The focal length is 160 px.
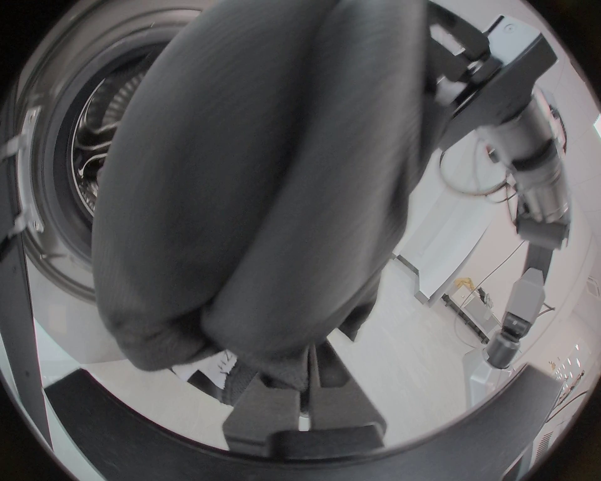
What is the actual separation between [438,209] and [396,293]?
1.418 meters

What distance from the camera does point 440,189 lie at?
1.642m

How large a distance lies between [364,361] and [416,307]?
1058 mm

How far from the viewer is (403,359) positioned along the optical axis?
651 mm

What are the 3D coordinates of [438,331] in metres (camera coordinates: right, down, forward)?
(1.257, 0.828, 1.068)

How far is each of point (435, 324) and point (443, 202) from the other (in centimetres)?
154.9

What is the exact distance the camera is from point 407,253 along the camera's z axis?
2.161 metres

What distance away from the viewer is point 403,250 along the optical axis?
2.182 meters

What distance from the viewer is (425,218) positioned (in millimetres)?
1864

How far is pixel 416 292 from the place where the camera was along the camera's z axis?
144.9 cm

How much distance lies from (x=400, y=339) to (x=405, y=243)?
1687mm

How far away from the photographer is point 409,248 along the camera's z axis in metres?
2.118

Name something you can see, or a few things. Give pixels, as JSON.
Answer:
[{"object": "garment", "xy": [263, 189]}]

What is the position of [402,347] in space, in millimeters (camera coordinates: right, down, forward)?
(588, 620, 731)

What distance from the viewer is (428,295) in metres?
1.345
